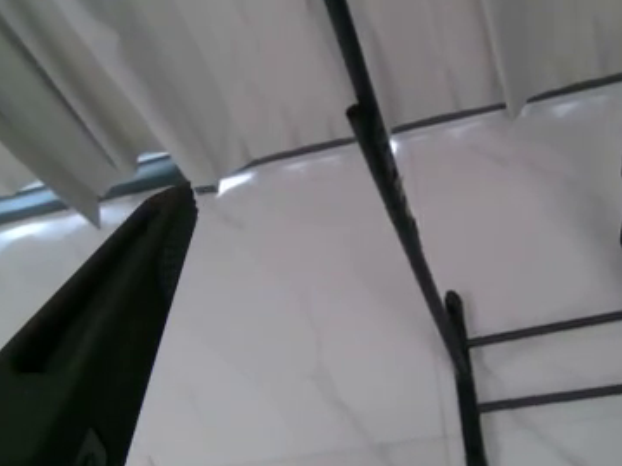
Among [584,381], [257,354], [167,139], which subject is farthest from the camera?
[167,139]

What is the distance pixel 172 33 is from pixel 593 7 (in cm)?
108.6

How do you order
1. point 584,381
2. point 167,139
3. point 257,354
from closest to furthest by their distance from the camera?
point 584,381 < point 257,354 < point 167,139

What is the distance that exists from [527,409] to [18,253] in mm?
1613

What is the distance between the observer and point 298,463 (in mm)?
1169

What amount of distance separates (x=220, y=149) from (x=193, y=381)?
0.692 m

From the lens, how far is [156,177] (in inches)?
71.64

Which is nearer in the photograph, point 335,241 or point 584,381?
point 584,381

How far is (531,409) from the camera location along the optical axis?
3.507 feet

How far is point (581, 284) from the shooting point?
1182 mm

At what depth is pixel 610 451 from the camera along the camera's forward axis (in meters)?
0.975

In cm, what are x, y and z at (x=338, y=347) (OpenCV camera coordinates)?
(6.8, 26.3, 130.0)

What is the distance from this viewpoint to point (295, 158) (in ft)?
5.679

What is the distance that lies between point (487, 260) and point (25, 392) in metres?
1.261

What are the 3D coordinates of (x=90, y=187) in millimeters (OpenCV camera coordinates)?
(-690, -144, 1849)

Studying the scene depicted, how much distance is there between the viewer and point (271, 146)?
173.2 centimetres

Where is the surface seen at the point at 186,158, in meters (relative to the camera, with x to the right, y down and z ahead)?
(-0.358, -0.219, 1.681)

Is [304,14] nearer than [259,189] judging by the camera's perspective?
Yes

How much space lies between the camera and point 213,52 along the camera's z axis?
4.949 ft

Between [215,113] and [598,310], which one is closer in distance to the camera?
[598,310]

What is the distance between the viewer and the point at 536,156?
56.73 inches

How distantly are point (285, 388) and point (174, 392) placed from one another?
0.929 feet

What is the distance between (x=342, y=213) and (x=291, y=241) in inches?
6.16
